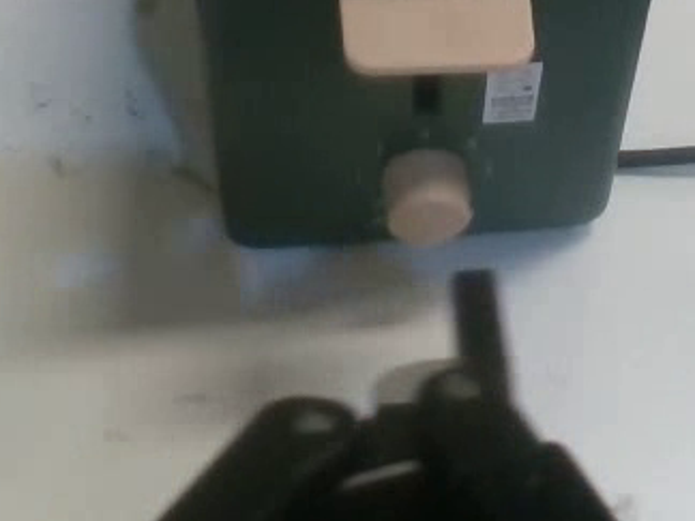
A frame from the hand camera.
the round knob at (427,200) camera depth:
40.0 centimeters
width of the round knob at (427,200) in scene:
2.6 centimeters
